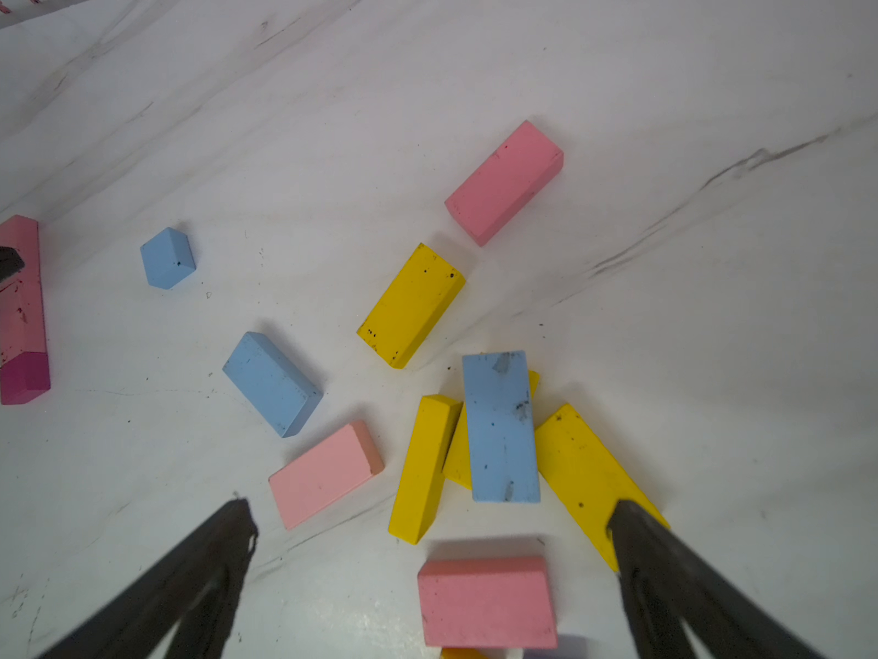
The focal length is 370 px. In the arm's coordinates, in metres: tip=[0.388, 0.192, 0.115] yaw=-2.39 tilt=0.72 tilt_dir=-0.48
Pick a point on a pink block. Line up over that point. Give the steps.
Pink block: at (485, 599)
Going straight down, the gripper lands at: (475, 474)
Gap right in the image ≈ 0.000 m
Gap up in the image ≈ -0.052 m
Image right, in the arm's axes = (cos(yaw), sin(yaw)) = (cos(-2.39), sin(-2.39)) = (-0.731, -0.683)
Image up, in the arm's axes = (-sin(yaw), cos(yaw)) = (0.683, -0.731)
Move = gap right * image right + gap up * image up = 0.000 * (-0.731, -0.683) + (-0.052) * (0.683, -0.731) = (-0.036, 0.038) m
Target = tip + move = (0.388, 0.192) + (-0.036, 0.038) = (0.352, 0.230) m
Distance to move = sqrt((-0.036)^2 + 0.038^2) = 0.052 m
Already lined up (within 0.02 m)? 0.052 >= 0.02, so no
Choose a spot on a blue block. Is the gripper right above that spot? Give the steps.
Blue block: at (500, 427)
Going straight down, the gripper lands at: (475, 474)
Gap right in the image ≈ 0.011 m
Gap up in the image ≈ 0.019 m
Image right, in the arm's axes = (cos(yaw), sin(yaw)) = (cos(-2.39), sin(-2.39)) = (-0.731, -0.683)
Image up, in the arm's axes = (-sin(yaw), cos(yaw)) = (0.683, -0.731)
Move = gap right * image right + gap up * image up = 0.011 * (-0.731, -0.683) + 0.019 * (0.683, -0.731) = (0.005, -0.021) m
Target = tip + move = (0.388, 0.192) + (0.005, -0.021) = (0.393, 0.171) m
Distance to move = sqrt(0.005^2 + (-0.021)^2) = 0.022 m
Lined up (within 0.02 m)? 0.022 >= 0.02, so no
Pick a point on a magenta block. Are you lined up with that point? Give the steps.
Magenta block: at (24, 379)
Going straight down, the gripper lands at: (475, 474)
Gap right in the image ≈ -0.345 m
Gap up in the image ≈ 0.043 m
Image right, in the arm's axes = (cos(yaw), sin(yaw)) = (cos(-2.39), sin(-2.39)) = (-0.731, -0.683)
Image up, in the arm's axes = (-sin(yaw), cos(yaw)) = (0.683, -0.731)
Move = gap right * image right + gap up * image up = -0.345 * (-0.731, -0.683) + 0.043 * (0.683, -0.731) = (0.282, 0.204) m
Target = tip + move = (0.388, 0.192) + (0.282, 0.204) = (0.670, 0.396) m
Distance to move = sqrt(0.282^2 + 0.204^2) = 0.348 m
Lined up (within 0.02 m)? 0.348 >= 0.02, so no
